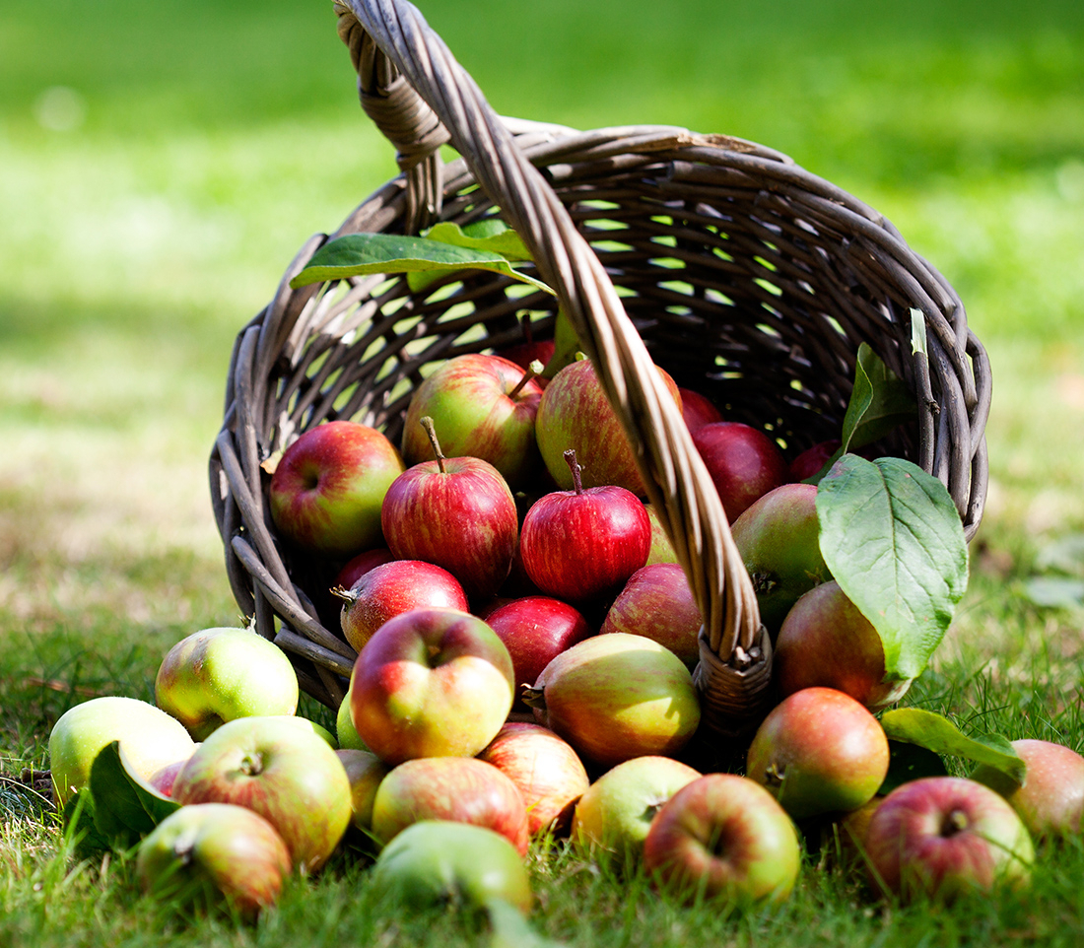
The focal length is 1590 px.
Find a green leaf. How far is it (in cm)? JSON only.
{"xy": [400, 258], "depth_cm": 79.1}
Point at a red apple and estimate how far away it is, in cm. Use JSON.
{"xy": [454, 519], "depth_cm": 79.8}
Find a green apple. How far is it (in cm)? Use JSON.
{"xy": [108, 727], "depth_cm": 71.1}
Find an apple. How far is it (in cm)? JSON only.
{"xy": [273, 782], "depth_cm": 64.6}
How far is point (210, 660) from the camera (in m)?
0.73
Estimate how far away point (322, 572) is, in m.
0.89
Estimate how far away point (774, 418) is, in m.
0.98
